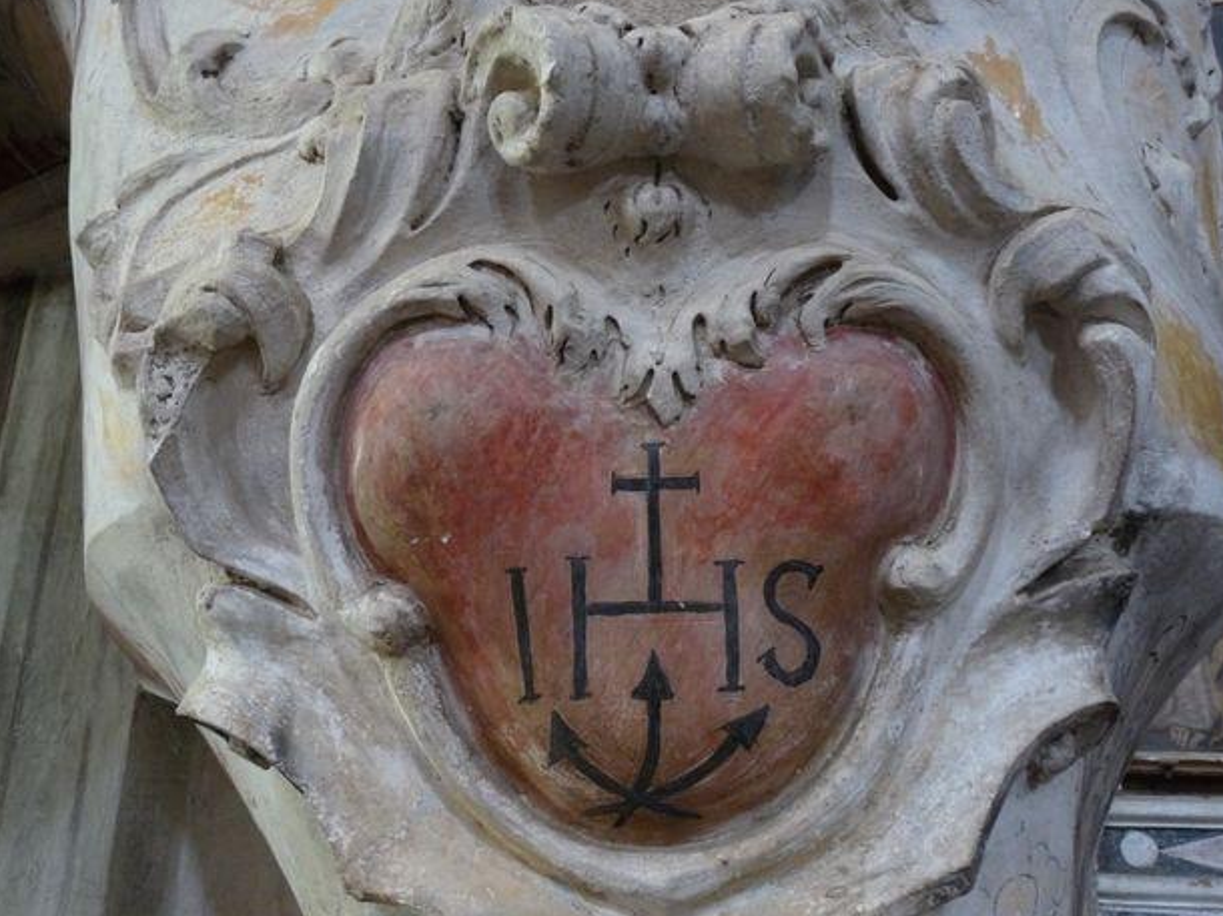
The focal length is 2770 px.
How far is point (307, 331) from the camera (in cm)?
195.7
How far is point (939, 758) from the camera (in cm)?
188.7
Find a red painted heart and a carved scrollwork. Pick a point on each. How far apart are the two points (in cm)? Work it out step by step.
Red painted heart: at (650, 558), depth ≈ 187.6 cm
Carved scrollwork: at (648, 87), depth ≈ 190.8 cm
Difference in the image plane ≈ 32.3 cm
Depth difference = 190.8 - 187.6 = 3.2 cm
Straight-line distance = √(difference in the image plane² + depth difference²) = √(32.3² + 3.2²) = 32.5 cm
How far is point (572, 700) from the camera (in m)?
1.88
